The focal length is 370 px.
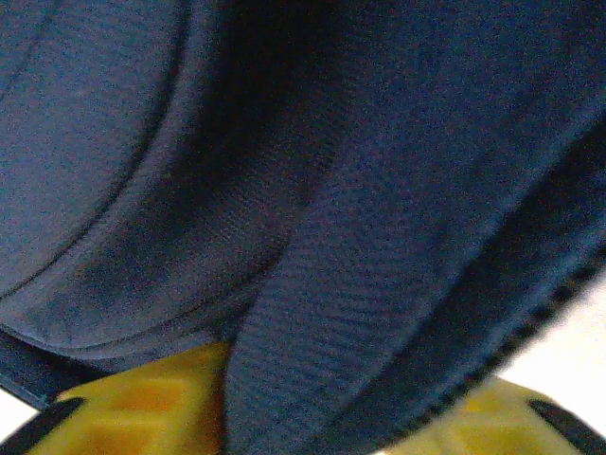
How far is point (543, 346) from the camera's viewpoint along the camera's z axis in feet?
0.356

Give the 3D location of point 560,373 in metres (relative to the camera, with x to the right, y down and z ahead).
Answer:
(0.078, 0.044, 0.111)

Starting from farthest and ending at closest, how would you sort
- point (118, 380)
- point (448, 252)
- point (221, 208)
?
1. point (221, 208)
2. point (118, 380)
3. point (448, 252)

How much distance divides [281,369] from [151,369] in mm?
31

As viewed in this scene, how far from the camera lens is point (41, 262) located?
103 millimetres

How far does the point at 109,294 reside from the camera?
0.345ft

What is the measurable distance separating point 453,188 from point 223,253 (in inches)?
2.34

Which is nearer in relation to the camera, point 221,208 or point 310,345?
point 310,345

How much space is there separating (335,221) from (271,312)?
2.1 centimetres

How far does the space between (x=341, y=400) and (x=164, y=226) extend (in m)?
0.063

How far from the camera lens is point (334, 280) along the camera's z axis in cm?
6.1

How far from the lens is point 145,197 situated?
0.090 m

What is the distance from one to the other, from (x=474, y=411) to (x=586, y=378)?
7.4 cm

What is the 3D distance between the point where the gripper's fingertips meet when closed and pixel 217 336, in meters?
0.026

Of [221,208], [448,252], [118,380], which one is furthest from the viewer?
[221,208]

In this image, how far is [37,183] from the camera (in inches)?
3.66

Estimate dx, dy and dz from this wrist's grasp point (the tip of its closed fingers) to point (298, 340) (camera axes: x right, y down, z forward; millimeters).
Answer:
(-2, -15, -32)

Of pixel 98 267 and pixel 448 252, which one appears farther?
pixel 98 267

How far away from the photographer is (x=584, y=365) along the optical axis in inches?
4.17

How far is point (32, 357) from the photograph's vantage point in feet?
0.489

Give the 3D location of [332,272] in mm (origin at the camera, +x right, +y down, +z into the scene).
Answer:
(5, 8, 62)

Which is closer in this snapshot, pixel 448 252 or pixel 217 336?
pixel 448 252

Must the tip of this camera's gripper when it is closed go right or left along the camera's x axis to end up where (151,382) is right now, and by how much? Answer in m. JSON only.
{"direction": "left", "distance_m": 0.030}

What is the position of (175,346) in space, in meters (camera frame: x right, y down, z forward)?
(-0.036, 0.035, 0.108)

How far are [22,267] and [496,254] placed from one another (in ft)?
0.395

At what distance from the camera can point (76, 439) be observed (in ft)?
0.178
